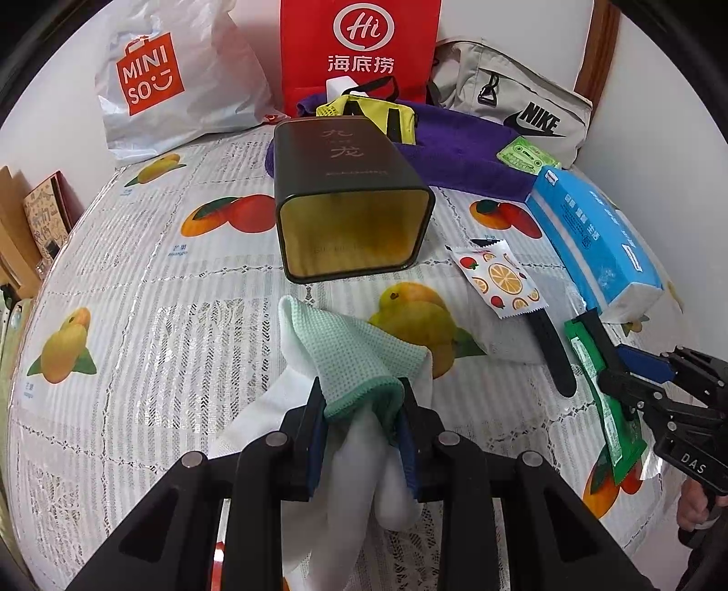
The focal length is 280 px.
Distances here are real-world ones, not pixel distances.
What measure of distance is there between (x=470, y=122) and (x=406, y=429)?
458mm

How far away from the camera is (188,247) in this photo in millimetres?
173

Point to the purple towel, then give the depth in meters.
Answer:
(460,154), 0.216 meters

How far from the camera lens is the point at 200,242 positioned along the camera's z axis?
0.580ft

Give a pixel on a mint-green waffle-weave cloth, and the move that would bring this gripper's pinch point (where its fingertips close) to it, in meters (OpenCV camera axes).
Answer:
(359, 349), offset (0.000, -0.021, -0.022)

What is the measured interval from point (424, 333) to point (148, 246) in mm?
215

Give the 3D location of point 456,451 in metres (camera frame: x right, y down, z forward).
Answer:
(0.028, 0.039, 0.070)

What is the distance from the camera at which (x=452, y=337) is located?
0.496 feet

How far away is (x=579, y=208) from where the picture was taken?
17.1 centimetres

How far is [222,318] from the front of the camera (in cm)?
14.5

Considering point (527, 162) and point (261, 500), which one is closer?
point (261, 500)

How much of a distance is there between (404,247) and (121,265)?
216mm

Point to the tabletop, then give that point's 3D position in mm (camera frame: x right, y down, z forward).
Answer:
(136, 318), at (-144, 2, 138)

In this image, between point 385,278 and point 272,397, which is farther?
point 385,278

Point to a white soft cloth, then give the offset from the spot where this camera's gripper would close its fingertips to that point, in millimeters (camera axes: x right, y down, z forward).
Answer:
(364, 459), offset (2, 22, -31)

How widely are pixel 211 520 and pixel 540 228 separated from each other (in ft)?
1.046

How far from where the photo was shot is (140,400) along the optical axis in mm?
111

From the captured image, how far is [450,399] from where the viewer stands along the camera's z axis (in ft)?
0.427

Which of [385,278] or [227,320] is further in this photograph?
[385,278]

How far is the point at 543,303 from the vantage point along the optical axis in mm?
164

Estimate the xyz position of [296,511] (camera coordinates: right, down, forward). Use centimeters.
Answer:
(-2.6, 8.2, 9.4)
